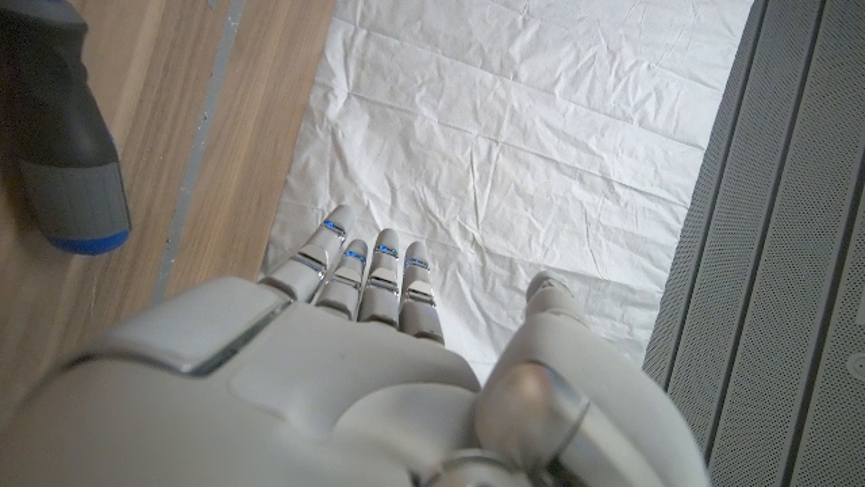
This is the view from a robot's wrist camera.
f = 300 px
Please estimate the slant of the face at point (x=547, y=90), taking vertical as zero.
Approx. 0°
